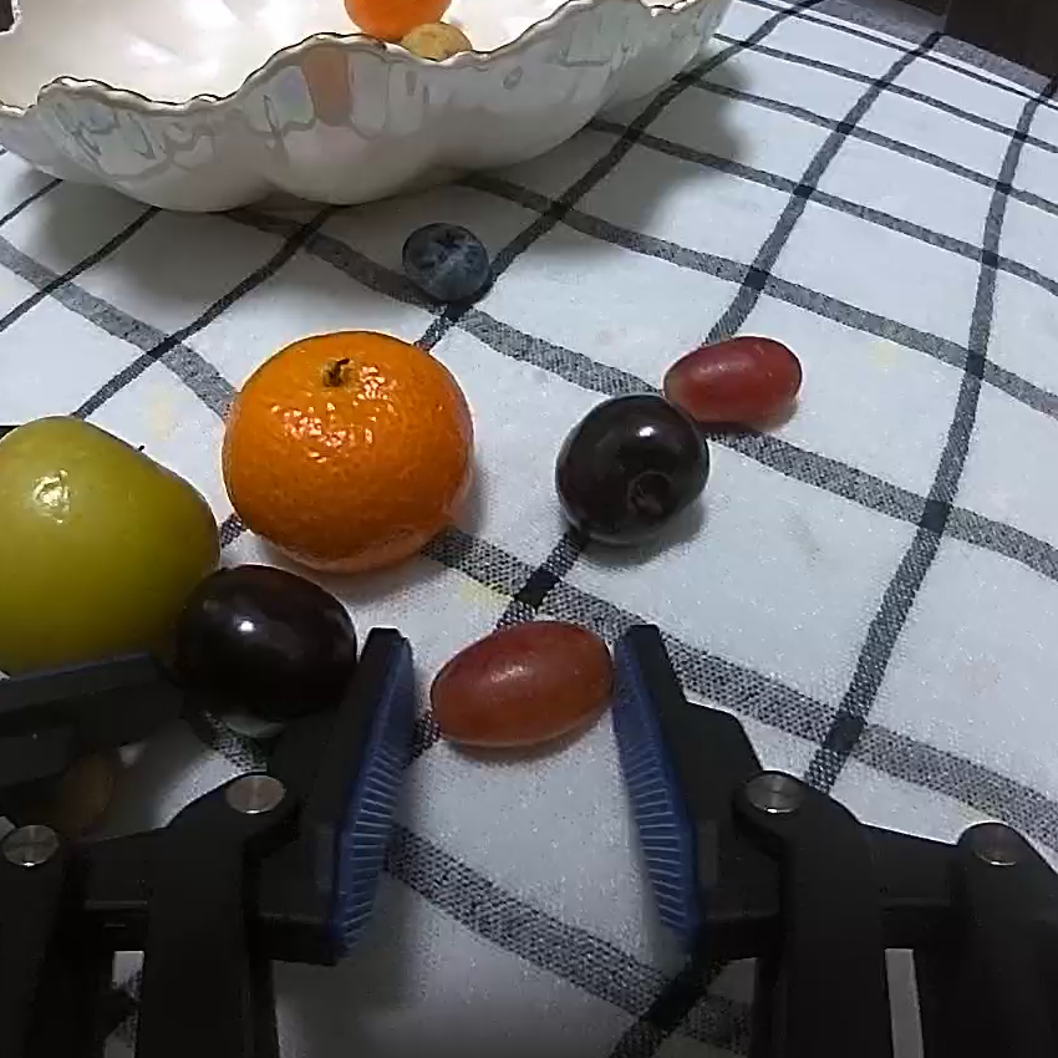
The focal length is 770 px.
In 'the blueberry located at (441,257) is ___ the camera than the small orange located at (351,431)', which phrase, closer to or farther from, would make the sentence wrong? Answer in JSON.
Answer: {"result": "closer to"}
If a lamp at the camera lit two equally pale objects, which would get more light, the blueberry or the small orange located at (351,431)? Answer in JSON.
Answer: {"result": "the small orange"}
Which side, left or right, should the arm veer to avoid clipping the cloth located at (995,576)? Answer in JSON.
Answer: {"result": "left"}
